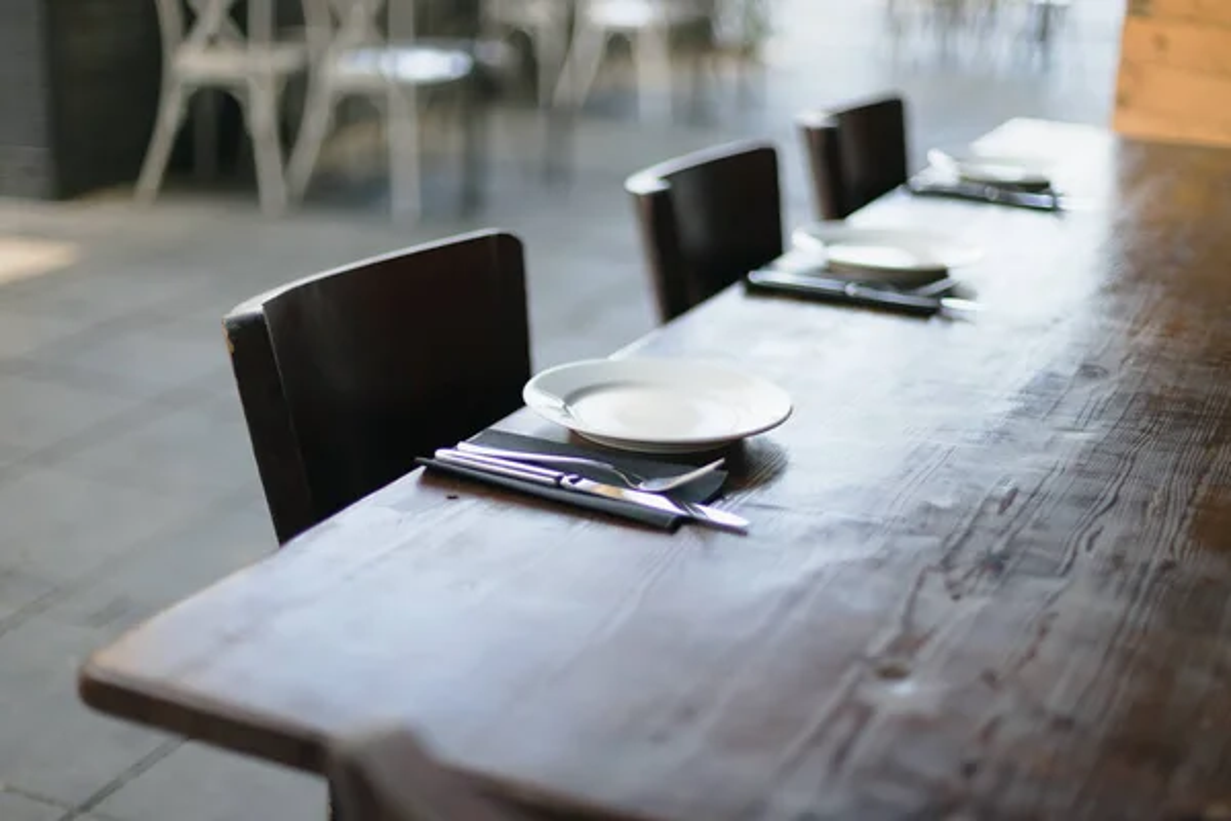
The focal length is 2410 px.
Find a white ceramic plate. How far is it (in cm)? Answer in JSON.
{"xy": [657, 403], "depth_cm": 179.3}
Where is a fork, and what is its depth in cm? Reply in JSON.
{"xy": [596, 464], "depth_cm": 164.8}
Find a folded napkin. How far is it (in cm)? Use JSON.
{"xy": [587, 473], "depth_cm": 163.7}
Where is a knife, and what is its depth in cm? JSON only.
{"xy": [591, 489], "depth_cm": 160.6}
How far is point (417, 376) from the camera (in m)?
1.93
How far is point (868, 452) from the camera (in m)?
1.73
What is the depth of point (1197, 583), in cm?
151.9
